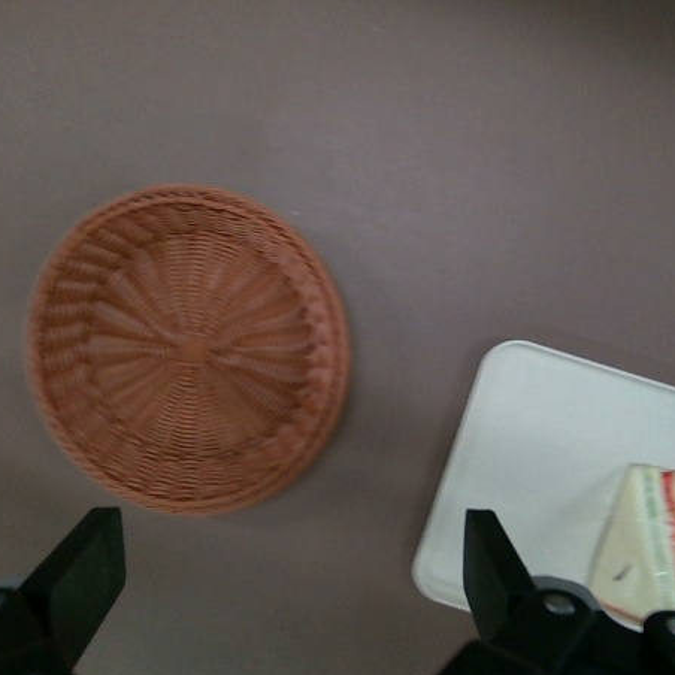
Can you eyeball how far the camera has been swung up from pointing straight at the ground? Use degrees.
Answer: 7 deg
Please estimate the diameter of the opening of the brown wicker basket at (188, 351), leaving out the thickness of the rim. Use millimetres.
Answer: 275 mm
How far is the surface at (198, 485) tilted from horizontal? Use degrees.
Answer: 48 deg
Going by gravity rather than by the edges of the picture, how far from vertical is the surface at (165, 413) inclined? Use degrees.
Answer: 84 deg
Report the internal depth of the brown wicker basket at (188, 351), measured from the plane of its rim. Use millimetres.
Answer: 48 mm
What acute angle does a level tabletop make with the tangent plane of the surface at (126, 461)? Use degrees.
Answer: 50 deg
